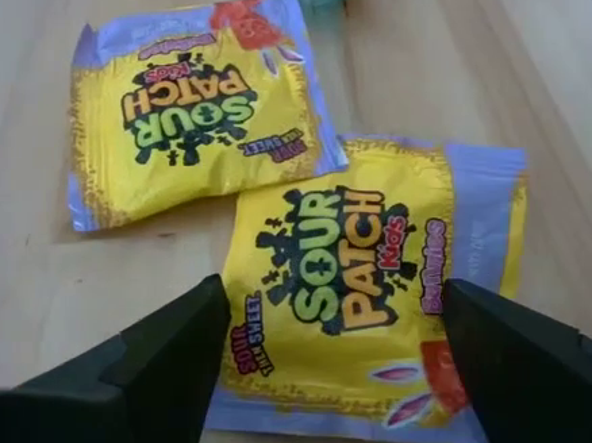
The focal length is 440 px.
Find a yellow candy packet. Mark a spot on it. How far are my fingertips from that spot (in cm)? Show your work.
Where the fingertips would meet: pixel (336, 298), depth ≈ 11.0 cm
Yellow candy packet: pixel (200, 118), depth ≈ 12.2 cm
Forward = object depth - fingertip depth = 12.2 - 11.0 = 1.2 cm
Right of the fingertips ≈ -3.7 cm
Down from the fingertips ≈ -4.8 cm
Total distance = sqrt(forward^2 + right^2 + down^2) = sqrt(1.2^2 + (-3.7)^2 + (-4.8)^2) = 6.2 cm
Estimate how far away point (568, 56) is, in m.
0.160
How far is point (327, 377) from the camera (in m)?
0.099
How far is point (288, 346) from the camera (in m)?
0.099
